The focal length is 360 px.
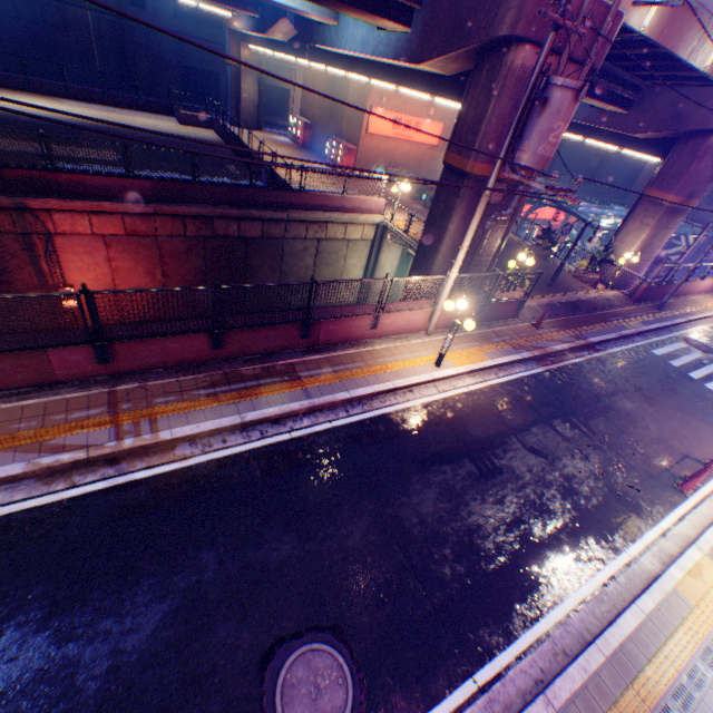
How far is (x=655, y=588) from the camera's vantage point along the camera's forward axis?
22.5 feet

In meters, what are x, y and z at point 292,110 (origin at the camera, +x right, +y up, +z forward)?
(-8.00, 30.66, 44.50)

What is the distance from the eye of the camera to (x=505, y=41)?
9.14m

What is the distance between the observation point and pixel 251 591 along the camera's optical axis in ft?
18.4

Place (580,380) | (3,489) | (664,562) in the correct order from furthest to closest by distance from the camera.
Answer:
(580,380)
(664,562)
(3,489)

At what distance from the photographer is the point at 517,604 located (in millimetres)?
6305

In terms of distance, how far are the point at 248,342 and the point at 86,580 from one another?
5512mm

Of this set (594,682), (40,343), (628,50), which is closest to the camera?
(594,682)

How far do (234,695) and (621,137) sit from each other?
1091 inches

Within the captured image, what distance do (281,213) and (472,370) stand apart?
1268 cm

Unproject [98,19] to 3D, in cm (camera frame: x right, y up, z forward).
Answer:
(-2408, 3146, 3328)

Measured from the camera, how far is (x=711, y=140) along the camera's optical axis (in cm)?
1617

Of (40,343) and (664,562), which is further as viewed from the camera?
(664,562)

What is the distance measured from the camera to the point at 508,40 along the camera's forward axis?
9062 millimetres

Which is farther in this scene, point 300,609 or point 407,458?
point 407,458

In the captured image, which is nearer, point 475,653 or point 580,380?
point 475,653

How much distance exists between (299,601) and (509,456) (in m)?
6.02

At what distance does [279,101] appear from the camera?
45.9m

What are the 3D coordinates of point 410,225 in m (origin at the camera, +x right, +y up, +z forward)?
(2.97, 7.19, 19.58)

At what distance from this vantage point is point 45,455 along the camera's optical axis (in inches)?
249

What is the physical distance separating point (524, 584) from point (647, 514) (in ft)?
14.2

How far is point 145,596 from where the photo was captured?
5.27 m

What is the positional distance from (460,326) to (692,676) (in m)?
9.84
